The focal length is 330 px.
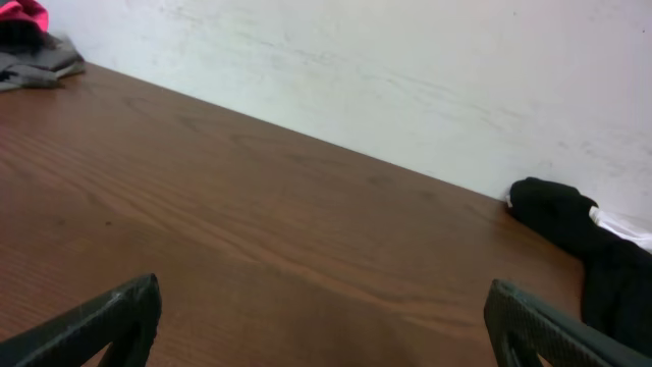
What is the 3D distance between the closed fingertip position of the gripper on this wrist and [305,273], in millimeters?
245

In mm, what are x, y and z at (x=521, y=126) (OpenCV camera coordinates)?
(326, -90, 540)

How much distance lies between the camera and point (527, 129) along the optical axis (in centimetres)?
53.9

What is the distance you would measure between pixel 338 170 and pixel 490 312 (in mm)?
452

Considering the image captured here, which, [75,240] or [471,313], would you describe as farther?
[471,313]

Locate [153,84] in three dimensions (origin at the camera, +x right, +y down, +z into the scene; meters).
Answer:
(-0.337, -0.194, 0.653)

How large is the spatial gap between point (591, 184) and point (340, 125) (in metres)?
0.439

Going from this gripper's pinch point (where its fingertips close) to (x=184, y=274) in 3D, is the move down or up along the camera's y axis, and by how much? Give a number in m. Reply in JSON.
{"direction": "down", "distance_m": 0.048}

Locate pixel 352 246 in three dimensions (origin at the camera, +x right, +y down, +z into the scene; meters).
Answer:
(0.035, 0.075, 0.388)

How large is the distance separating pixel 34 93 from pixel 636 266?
884 mm

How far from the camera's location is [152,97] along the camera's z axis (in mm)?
596

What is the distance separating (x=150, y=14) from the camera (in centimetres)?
59.8

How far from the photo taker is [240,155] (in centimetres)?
50.2

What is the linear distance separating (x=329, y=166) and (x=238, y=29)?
29.0 centimetres

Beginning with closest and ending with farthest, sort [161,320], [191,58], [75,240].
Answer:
1. [161,320]
2. [75,240]
3. [191,58]

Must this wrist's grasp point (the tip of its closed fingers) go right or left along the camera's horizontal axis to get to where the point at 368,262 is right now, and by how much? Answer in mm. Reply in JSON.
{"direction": "right", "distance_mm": 51}

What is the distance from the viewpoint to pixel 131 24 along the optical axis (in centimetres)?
61.5

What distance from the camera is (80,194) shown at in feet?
1.133

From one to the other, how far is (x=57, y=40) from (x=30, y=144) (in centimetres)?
33.5

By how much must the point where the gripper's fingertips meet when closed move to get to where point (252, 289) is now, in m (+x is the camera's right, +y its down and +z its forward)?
(-0.064, 0.063, 0.206)

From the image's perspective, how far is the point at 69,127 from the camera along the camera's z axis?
44.6 centimetres

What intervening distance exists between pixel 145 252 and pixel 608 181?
689mm

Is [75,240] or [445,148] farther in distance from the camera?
[445,148]

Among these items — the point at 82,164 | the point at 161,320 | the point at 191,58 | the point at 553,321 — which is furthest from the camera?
the point at 191,58

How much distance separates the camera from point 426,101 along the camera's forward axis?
1.822 ft

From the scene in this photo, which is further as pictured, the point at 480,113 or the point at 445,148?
the point at 445,148

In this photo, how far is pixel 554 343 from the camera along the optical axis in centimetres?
6.8
